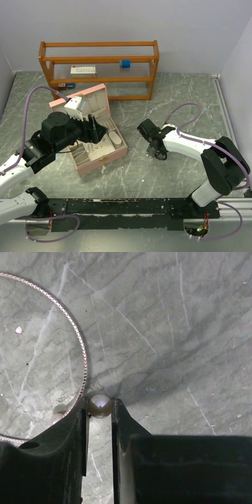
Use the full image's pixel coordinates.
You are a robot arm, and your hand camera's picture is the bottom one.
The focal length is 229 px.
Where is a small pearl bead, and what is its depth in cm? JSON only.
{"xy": [98, 405], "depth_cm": 14.8}
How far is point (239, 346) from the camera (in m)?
0.133
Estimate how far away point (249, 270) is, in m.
0.115
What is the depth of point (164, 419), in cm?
15.7
